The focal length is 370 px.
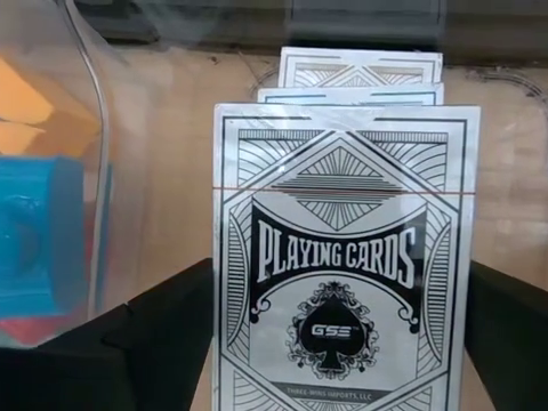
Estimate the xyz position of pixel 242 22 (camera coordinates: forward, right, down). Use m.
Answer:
(0.172, -0.014, -0.085)

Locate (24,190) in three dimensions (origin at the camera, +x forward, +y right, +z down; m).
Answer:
(0.130, -0.085, -0.005)

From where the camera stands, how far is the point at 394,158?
0.292 feet

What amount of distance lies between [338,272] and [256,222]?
0.081 feet

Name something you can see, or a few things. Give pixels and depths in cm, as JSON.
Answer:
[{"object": "card deck", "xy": [345, 247], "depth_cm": 9.2}]

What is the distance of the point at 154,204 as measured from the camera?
19.2 cm

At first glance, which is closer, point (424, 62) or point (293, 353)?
point (293, 353)

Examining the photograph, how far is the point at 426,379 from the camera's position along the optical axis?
0.091m

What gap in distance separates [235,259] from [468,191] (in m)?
0.060

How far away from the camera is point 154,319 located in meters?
0.068

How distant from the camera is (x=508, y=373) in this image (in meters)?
0.074

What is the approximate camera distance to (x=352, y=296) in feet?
0.305

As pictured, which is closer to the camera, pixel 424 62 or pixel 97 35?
pixel 424 62

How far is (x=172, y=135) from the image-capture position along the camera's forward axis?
190 millimetres

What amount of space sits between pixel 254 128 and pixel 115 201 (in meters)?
0.130

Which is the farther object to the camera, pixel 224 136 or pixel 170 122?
pixel 170 122

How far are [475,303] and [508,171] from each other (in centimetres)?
9.7

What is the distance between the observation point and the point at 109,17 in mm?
185
